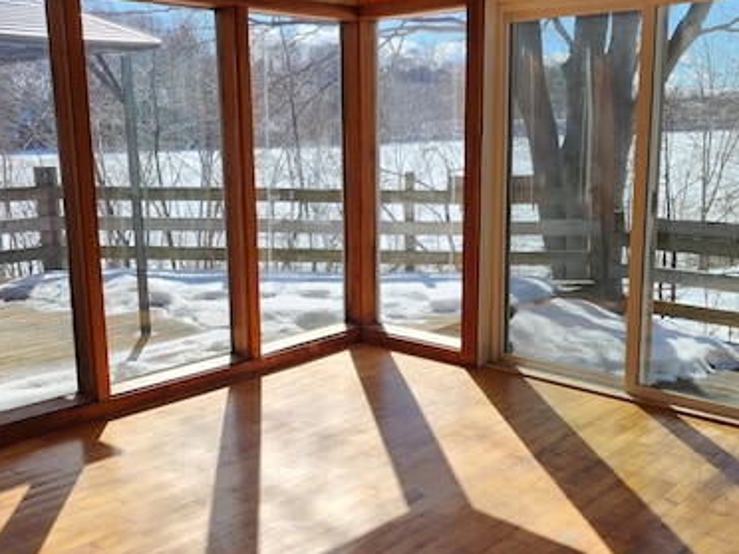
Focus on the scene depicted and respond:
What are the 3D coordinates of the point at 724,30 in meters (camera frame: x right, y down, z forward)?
(1.65, -1.14, 3.49)

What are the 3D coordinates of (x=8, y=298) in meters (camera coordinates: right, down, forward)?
(-1.73, 0.10, 3.89)

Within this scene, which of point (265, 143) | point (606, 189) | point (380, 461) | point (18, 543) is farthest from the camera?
point (265, 143)

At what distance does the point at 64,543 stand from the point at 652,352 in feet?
9.36

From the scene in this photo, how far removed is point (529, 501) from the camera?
3.01 metres

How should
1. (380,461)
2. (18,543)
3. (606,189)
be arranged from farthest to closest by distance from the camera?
(606,189) > (380,461) > (18,543)

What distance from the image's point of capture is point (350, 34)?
5.05 meters

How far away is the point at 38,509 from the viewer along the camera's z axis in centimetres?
311

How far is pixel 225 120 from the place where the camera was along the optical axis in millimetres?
4525

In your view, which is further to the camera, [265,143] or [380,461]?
[265,143]

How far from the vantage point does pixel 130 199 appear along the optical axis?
13.7ft

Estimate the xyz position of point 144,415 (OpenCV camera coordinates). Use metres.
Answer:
(-1.15, 0.71, 4.12)

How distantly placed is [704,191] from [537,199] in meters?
0.99

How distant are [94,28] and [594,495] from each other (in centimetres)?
322

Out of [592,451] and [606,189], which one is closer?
[592,451]

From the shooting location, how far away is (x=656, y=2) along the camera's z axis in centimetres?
366

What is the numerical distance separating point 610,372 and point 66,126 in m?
3.07

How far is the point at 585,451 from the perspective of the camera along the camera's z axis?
3427 millimetres

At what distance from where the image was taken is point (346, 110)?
5104 millimetres

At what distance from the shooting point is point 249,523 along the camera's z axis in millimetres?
2931

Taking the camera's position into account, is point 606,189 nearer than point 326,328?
Yes

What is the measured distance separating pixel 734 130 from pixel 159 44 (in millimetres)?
2967

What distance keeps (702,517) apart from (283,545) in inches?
60.3
